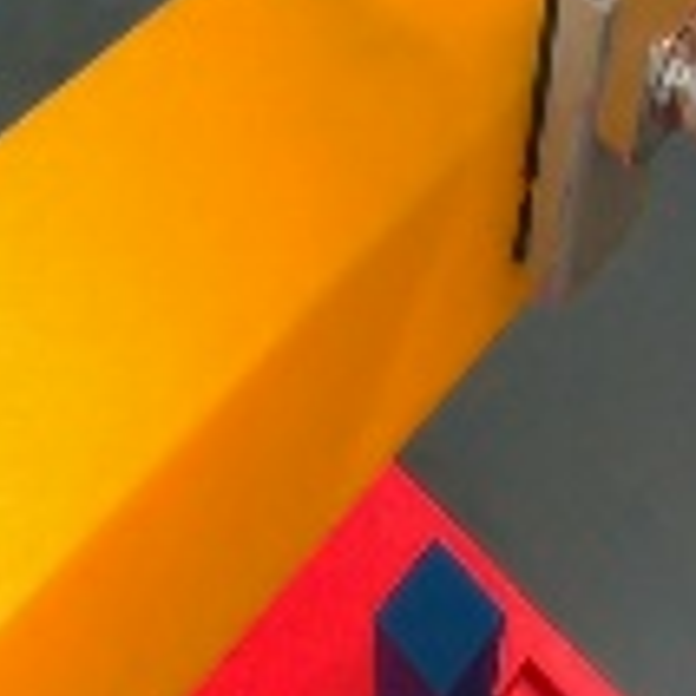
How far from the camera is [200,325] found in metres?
0.113

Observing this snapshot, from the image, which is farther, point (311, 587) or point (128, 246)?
point (311, 587)

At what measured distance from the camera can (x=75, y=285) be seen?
0.376ft

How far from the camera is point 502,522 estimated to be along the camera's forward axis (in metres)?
0.463

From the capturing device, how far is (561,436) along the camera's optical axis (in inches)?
18.97

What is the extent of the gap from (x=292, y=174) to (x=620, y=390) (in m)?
0.396

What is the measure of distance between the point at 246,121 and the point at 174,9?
0.018 metres

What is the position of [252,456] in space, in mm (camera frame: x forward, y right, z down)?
(118, -11, 9)

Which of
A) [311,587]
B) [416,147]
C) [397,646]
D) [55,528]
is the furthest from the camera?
[311,587]

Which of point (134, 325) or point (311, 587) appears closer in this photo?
point (134, 325)

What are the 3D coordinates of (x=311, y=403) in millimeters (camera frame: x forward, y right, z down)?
(124, -4, 5)

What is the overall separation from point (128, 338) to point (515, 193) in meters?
0.058

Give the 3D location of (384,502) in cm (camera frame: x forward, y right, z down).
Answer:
(40.7, 1.5, 4.6)

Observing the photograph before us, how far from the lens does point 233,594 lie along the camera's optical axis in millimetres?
129

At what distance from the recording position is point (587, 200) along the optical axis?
0.135 metres

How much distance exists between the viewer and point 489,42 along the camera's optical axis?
0.133m

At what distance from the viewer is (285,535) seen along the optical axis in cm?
13.3

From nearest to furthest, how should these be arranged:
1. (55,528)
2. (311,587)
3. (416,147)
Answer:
(55,528) → (416,147) → (311,587)

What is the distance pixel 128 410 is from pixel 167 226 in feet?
0.063

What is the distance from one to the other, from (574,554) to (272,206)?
1.182 ft

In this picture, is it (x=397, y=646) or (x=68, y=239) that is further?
(x=397, y=646)

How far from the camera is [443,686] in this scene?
12.34 inches

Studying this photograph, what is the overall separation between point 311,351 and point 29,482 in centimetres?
3.3
